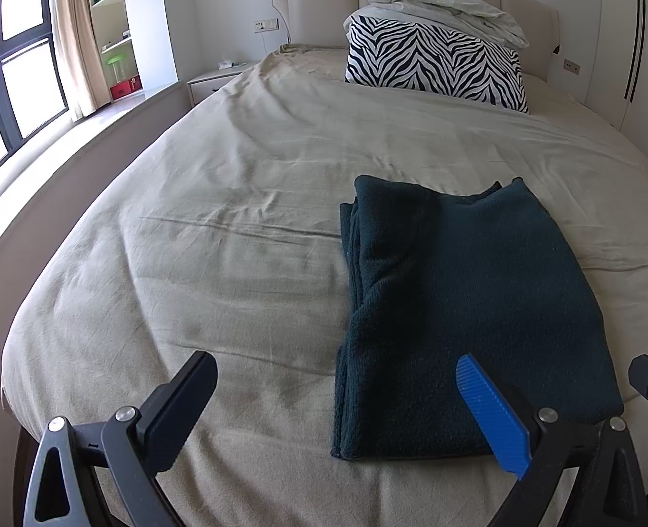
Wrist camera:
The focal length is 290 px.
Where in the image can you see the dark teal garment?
(468, 318)
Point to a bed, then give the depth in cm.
(240, 204), 31.0 cm
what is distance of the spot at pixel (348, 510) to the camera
About 12.1 cm.
